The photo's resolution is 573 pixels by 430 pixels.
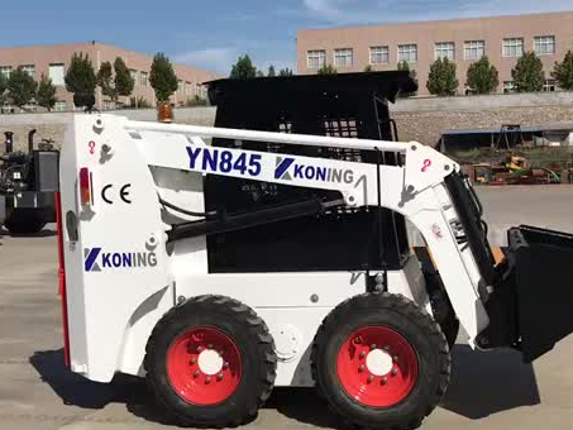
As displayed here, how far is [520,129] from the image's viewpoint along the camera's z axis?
2414 inches

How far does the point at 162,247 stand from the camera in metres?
5.25

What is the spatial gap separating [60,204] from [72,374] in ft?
6.26

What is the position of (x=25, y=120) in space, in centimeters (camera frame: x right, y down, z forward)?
(-2269, -821, 7103)

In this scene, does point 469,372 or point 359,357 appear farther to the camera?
point 469,372

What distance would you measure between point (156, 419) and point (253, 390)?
0.85 metres

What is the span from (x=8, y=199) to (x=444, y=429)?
15881mm

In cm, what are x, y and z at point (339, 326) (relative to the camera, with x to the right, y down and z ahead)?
(33, 69, 492)

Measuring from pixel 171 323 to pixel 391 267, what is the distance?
148 cm

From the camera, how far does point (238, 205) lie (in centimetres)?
540

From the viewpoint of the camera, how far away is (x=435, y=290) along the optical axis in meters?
5.53

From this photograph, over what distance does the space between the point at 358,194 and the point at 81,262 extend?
1.87 metres

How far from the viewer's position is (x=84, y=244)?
5.28 meters

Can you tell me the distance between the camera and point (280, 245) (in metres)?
5.37

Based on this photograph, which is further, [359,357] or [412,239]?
[412,239]

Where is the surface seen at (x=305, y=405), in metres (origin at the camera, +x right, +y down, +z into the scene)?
(0.13, 1.34, 5.59)

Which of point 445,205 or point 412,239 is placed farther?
point 412,239

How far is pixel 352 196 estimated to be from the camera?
5.12m

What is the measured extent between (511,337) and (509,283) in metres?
0.35

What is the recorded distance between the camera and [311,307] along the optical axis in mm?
5247

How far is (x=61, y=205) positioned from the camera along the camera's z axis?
552 cm
